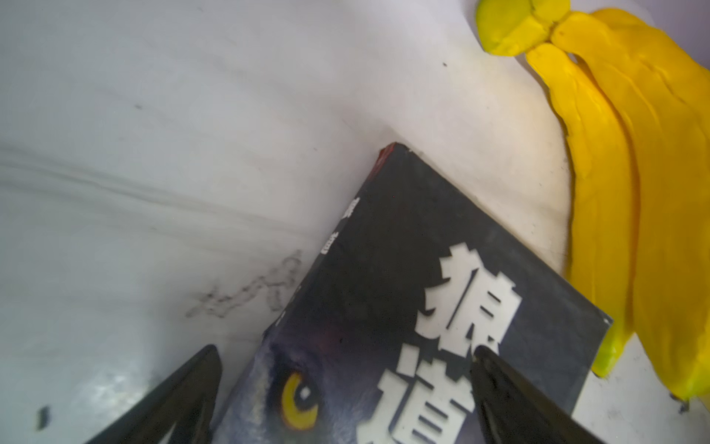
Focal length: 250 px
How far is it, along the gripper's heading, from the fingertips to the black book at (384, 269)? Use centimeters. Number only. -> 2.0
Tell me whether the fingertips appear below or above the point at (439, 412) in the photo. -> above
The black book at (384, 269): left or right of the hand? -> right
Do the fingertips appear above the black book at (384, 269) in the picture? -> no
